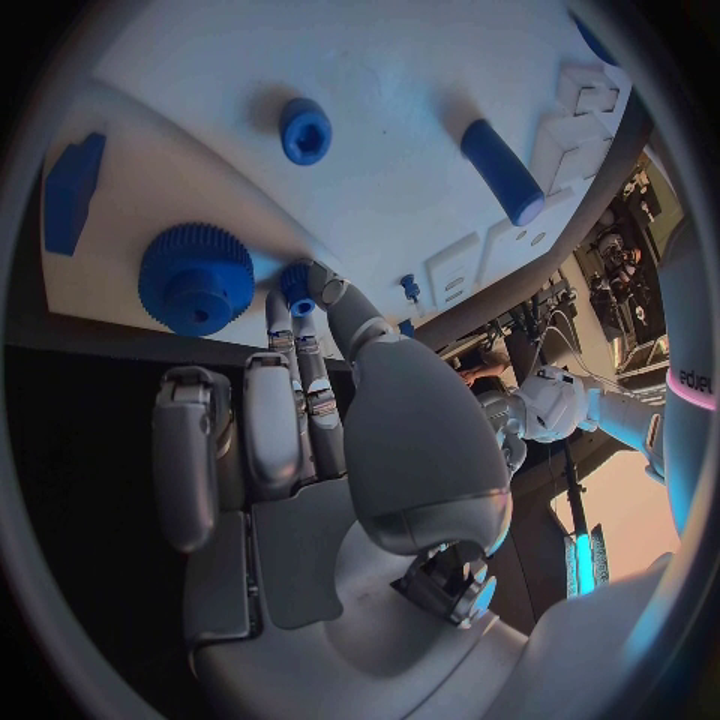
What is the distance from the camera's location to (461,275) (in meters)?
0.190

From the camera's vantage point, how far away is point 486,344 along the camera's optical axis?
1477 millimetres

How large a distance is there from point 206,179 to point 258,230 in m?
0.033

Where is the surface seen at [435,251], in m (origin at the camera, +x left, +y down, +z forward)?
(-0.068, -0.073, 0.152)

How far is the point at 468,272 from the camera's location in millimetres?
191

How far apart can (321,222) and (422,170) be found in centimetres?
5.1

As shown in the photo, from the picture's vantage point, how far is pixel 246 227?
7.8 cm

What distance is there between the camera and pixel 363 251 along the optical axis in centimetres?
12.0

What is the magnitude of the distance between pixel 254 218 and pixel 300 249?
3.3cm

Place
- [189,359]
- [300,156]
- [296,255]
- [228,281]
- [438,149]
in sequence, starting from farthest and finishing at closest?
[189,359] → [296,255] → [228,281] → [438,149] → [300,156]

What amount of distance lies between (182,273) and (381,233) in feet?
0.349

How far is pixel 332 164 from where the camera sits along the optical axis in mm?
61

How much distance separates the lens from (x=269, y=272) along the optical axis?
0.110m

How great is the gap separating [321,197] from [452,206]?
3.38 inches

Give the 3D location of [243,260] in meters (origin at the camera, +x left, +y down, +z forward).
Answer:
(0.053, -0.039, 0.084)

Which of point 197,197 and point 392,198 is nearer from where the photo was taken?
point 197,197

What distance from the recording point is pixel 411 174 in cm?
7.5

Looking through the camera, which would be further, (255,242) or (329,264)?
(329,264)

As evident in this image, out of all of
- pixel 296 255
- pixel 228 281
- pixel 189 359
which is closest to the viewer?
pixel 228 281

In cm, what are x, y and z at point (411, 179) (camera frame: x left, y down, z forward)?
(-2.7, -6.8, 7.8)

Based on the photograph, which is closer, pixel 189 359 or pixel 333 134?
pixel 333 134

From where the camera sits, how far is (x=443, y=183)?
0.085 meters

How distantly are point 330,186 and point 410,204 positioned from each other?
0.156 ft
